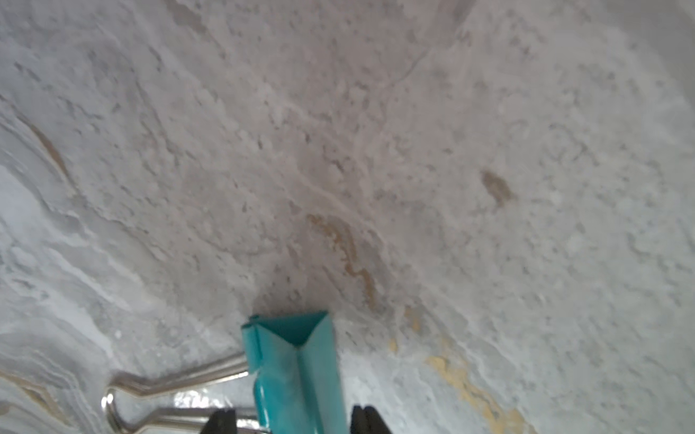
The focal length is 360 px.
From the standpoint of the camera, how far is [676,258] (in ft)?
0.370

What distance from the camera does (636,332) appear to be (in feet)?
0.379

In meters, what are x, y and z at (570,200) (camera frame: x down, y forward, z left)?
(-0.004, 0.109, -0.060)

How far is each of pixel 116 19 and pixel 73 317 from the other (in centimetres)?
8.9

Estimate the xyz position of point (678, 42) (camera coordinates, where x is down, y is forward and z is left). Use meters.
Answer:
(-0.041, 0.104, -0.082)

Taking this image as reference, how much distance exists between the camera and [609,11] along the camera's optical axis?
10.2cm

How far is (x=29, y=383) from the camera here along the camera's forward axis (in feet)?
0.353

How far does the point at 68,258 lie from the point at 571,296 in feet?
0.504

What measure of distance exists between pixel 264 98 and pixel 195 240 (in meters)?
0.045

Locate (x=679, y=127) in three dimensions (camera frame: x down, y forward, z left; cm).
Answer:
(-2.2, 10.7, -8.5)

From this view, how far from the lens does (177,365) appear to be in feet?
0.359

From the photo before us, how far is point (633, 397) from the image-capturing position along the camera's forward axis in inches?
4.66

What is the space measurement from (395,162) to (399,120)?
11mm

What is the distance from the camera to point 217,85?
98mm

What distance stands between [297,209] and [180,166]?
37 millimetres

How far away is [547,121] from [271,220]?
80 millimetres

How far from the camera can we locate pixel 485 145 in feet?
0.345

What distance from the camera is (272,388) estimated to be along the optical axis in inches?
4.15
